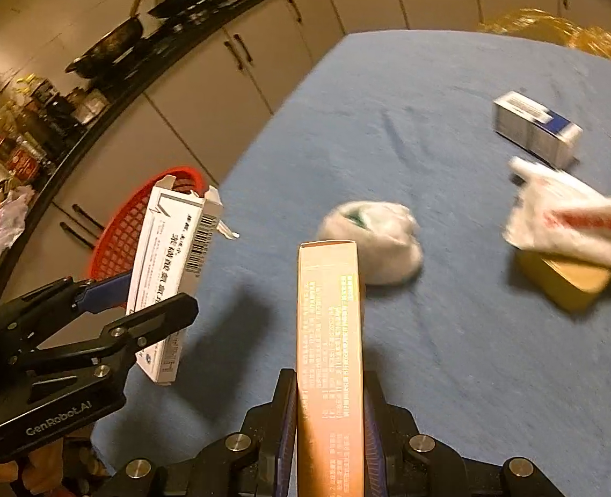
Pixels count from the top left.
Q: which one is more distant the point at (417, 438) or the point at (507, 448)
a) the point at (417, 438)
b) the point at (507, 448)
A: b
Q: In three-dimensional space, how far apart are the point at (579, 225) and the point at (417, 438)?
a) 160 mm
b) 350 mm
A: a
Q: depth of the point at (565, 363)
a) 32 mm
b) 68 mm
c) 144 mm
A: c
